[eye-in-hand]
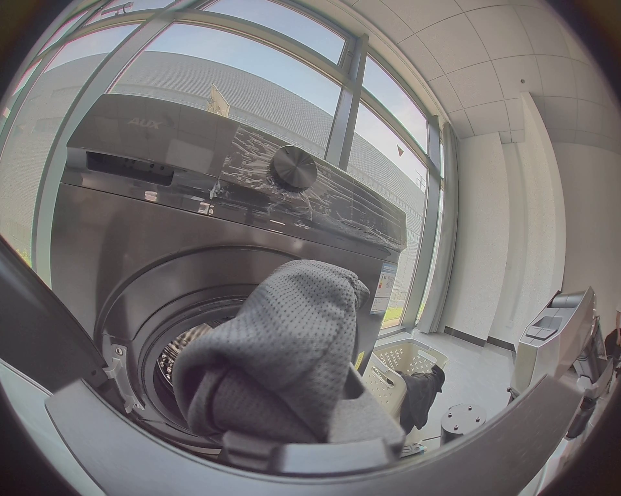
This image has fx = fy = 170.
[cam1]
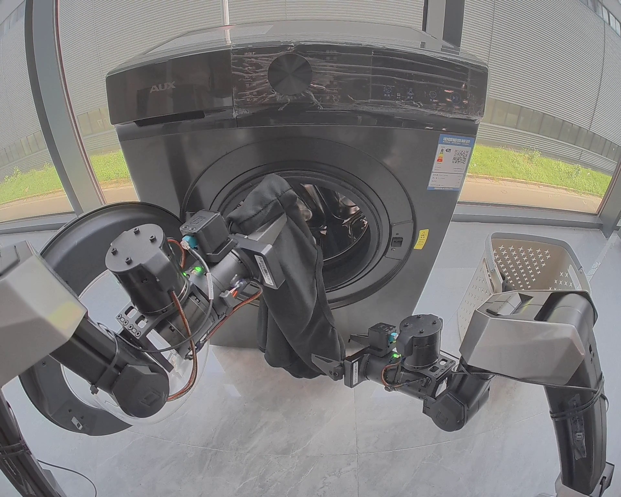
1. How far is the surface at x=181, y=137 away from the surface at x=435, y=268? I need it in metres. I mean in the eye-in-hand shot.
2.32 meters
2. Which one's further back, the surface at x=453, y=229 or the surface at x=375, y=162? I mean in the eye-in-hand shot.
the surface at x=453, y=229
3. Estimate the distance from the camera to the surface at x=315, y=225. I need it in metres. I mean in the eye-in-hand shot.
0.23 meters
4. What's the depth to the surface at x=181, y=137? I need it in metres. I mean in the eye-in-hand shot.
0.13 meters
